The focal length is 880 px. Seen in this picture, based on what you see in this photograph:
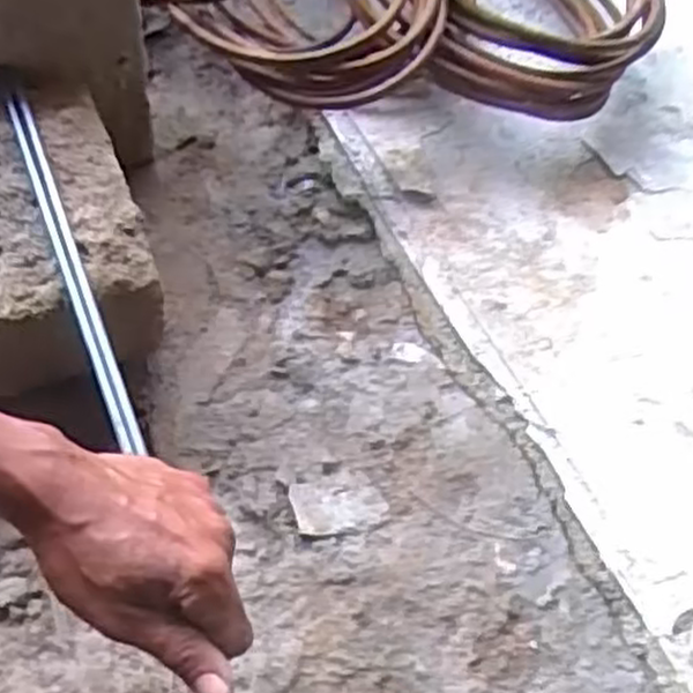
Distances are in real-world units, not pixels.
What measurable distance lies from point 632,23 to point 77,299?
52.4 centimetres

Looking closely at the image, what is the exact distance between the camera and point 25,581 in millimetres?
583

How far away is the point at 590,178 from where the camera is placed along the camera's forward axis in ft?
2.573

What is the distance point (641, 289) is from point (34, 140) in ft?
1.582

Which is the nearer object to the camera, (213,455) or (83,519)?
(83,519)

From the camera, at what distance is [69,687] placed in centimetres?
55.3

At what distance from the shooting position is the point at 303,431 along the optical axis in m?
0.653

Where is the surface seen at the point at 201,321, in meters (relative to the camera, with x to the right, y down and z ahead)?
(-0.115, -0.020, 0.700)

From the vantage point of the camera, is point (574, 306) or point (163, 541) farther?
point (574, 306)

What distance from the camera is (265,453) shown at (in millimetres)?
647

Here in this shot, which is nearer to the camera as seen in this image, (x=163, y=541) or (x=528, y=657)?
(x=163, y=541)

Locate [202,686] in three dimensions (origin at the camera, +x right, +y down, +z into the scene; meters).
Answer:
(-0.071, 0.169, 0.437)

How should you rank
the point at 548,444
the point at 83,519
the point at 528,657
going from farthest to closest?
1. the point at 548,444
2. the point at 528,657
3. the point at 83,519

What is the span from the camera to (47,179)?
602 mm

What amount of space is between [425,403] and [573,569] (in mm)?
156

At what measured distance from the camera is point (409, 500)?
61.8 cm

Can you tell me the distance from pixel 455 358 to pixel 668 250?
221 mm

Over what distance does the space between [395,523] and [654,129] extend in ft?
1.535

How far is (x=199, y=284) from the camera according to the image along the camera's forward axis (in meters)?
0.717

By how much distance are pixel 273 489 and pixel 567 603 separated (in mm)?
212

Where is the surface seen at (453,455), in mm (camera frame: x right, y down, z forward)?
(76, 78, 632)

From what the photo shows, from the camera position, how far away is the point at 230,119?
822mm

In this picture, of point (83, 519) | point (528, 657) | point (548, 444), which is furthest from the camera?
point (548, 444)
